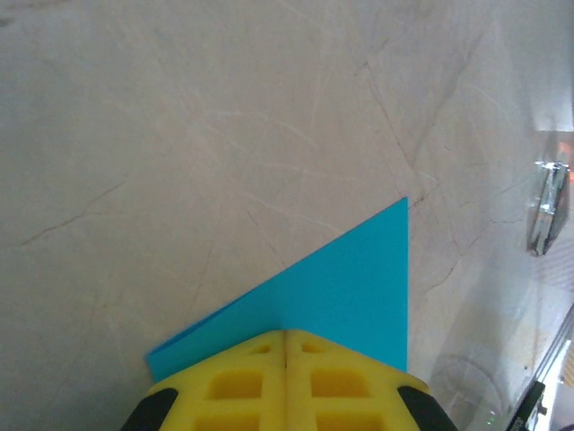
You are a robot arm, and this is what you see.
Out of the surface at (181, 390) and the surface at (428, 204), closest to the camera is the surface at (181, 390).
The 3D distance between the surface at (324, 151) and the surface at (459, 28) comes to 3.1 in.
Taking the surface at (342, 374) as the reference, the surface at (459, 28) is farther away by 2.0 in.
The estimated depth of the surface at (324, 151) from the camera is 3.5 in.
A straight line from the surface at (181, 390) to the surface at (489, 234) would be 7.3 in long.
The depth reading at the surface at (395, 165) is 4.5 in.
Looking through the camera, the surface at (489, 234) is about 7.5 in away.
